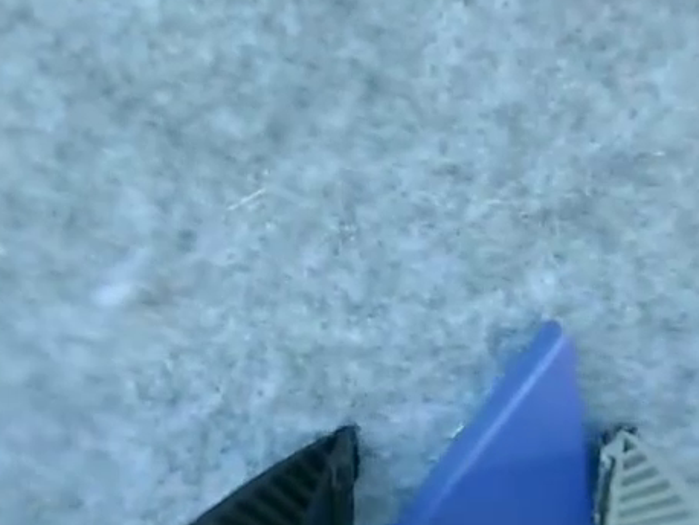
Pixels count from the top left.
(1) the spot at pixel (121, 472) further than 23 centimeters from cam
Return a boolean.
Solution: False
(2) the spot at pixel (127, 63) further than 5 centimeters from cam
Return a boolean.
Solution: True
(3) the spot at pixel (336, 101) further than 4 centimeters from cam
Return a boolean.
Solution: True
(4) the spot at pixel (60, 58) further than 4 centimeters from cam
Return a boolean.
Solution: True
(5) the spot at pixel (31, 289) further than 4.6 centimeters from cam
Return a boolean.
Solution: True
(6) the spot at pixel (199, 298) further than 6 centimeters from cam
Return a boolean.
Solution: True
